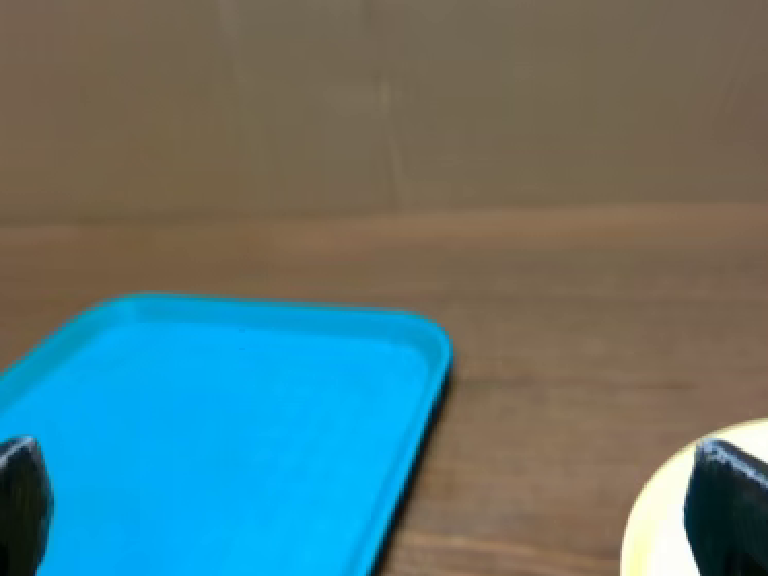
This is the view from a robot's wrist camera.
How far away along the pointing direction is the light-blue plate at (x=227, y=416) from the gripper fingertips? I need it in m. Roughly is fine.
Roughly 0.24m.

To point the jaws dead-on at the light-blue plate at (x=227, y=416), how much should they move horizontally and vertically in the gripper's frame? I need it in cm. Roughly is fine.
It's 8cm to the left and 20cm down in the gripper's frame.

